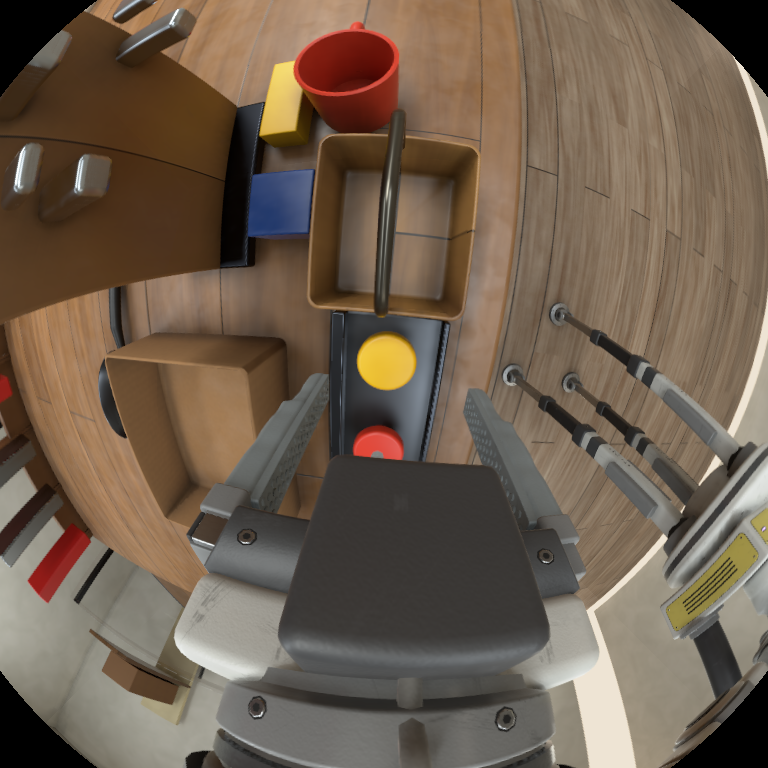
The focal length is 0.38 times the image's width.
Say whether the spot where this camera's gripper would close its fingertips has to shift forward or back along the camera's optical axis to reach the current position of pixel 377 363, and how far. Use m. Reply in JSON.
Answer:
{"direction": "forward", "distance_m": 0.089}

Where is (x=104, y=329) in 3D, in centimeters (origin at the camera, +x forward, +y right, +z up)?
(31.7, -47.0, 9.2)

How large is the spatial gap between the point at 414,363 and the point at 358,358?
0.165 feet

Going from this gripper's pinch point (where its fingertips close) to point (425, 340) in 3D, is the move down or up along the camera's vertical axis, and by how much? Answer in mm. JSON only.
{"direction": "up", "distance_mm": 49}

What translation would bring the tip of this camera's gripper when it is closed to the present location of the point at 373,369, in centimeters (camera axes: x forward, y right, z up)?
(9.1, -1.8, 1.9)

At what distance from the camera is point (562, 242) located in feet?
2.947

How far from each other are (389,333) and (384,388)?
51 mm

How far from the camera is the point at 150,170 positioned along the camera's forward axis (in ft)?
0.403

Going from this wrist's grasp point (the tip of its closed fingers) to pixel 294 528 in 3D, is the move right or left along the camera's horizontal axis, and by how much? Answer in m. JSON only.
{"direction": "left", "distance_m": 0.028}

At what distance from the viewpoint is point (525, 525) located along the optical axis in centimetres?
7.5

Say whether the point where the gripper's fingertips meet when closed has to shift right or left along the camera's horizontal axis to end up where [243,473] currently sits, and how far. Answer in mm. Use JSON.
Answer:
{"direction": "left", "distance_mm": 53}

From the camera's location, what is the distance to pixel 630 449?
1.276 meters

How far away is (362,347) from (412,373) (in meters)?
0.051

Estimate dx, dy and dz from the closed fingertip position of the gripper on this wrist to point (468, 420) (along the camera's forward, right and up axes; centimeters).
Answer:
(-1.4, 3.9, -1.4)

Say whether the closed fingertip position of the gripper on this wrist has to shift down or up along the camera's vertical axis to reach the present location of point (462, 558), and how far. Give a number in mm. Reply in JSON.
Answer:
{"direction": "down", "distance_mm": 16}

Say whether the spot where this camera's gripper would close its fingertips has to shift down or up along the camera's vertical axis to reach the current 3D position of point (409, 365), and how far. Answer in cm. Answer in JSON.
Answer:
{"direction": "up", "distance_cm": 2.2}

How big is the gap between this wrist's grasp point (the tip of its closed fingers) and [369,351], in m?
0.094

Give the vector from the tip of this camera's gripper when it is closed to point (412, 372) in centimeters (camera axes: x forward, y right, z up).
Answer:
(9.1, 1.8, 1.6)

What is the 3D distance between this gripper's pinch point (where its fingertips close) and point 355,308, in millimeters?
80

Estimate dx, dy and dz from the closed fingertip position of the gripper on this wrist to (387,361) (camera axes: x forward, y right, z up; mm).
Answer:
(87, -5, 26)
